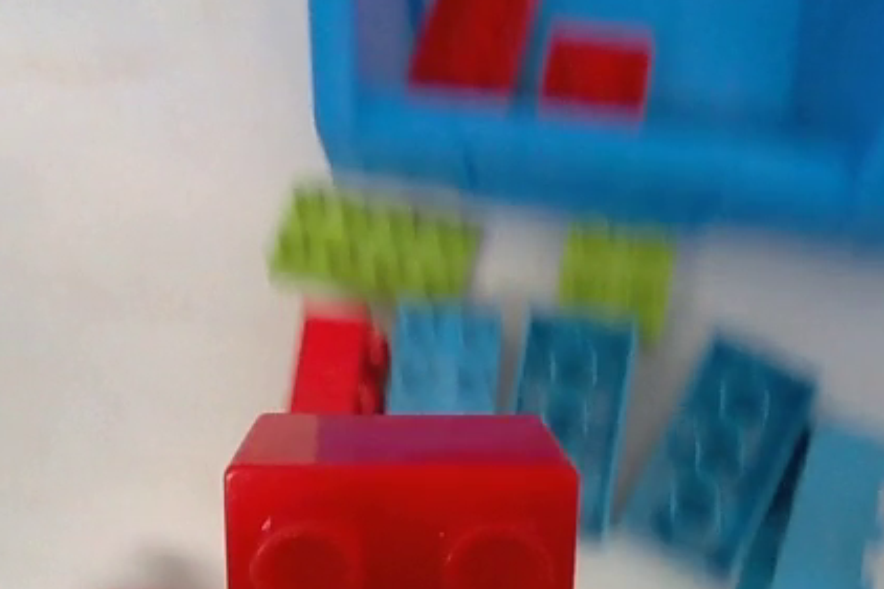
i need the depth for the small lime green plastic brick at <616, 271>
(in mm) No need to be exact. Leave out the unit. -> 243
Seen from the camera, which is farther off, the lime green lego at <365, 250> or the red lego at <403, 543>? -> lime green lego
Planning a pinch grasp on the small lime green plastic brick at <616, 271>: how wide is it (mm)? No need to be exact. Leave out the unit. -> 32
